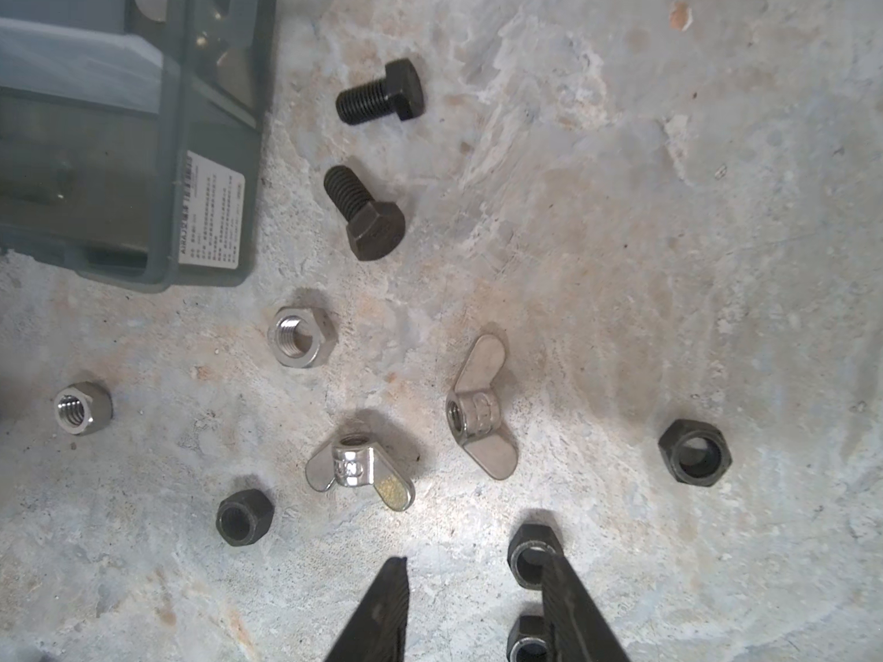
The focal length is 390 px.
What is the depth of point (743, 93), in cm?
13.9
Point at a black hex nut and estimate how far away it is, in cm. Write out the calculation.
Location: (692, 442)
Edge pixels: (666, 463), (725, 440)
Apparent size = sqrt((725 - 666)^2 + (463 - 440)^2) = 63 px
Actual size ≈ 2.2 cm
Distance = focal length * actual size / apparent size = 390 * 2.2 / 63 = 13.6 cm
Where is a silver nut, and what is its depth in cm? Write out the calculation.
Location: (83, 400)
Edge pixels: (76, 383), (89, 433)
Apparent size = sqrt((89 - 76)^2 + (433 - 383)^2) = 52 px
Actual size ≈ 2.4 cm
Distance = focal length * actual size / apparent size = 390 * 2.4 / 52 = 18.0 cm
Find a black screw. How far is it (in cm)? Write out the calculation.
Location: (391, 95)
Edge pixels: (336, 106), (420, 85)
Apparent size = sqrt((420 - 336)^2 + (106 - 85)^2) = 87 px
Actual size ≈ 3.4 cm
Distance = focal length * actual size / apparent size = 390 * 3.4 / 87 = 15.2 cm
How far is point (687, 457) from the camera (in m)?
0.15
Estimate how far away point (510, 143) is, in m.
0.15
